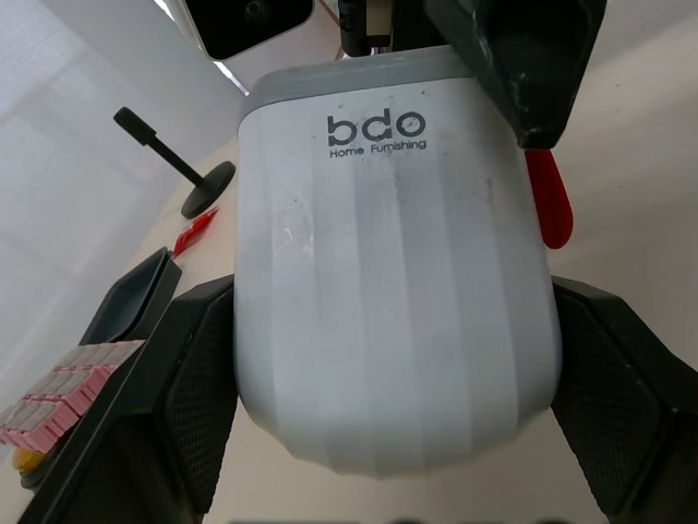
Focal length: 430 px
Of pixel column 122, row 119 and pixel column 371, row 237, the one nearer the lens is pixel column 371, row 237.
A string stretched from pixel column 371, row 237 to pixel column 39, row 124 would measure 0.86 m.
Relative to the camera, pixel column 116, row 329 sits at a depth of 0.46 m.
Of the two, pixel column 435, row 325 and pixel column 221, row 178, the farther is pixel column 221, row 178.
Measured from the camera, pixel column 39, row 124 is 0.71 m away.
Pixel column 65, row 98 lies at roughly 0.76 m from the camera.
